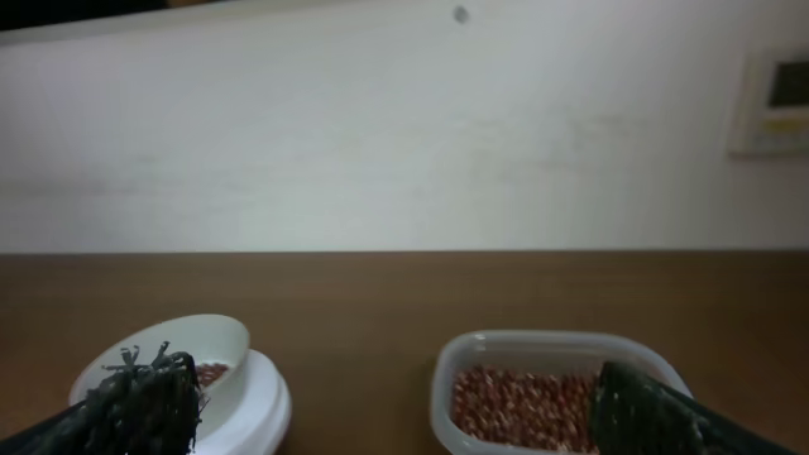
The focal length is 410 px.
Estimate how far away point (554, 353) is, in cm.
31.8
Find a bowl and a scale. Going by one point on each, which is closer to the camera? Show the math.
Bowl: at (209, 335), depth: about 36.7 cm
Scale: at (771, 125), depth: about 50.5 cm
Comparison: 36.7 < 50.5
Closer: bowl
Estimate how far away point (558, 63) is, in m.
0.533
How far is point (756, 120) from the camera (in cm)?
50.6
